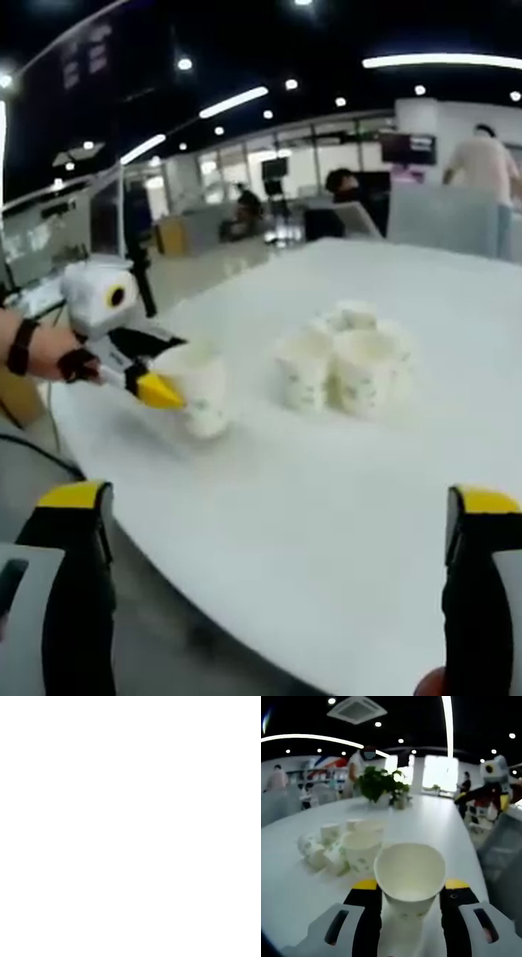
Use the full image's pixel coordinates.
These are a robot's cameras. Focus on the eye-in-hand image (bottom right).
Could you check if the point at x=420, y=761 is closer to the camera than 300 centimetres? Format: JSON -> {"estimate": false}
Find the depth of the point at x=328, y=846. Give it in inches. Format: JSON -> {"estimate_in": 9.8}
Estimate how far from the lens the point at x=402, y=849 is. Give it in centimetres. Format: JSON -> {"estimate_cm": 11.8}
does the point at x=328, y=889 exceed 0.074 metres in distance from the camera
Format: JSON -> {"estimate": true}
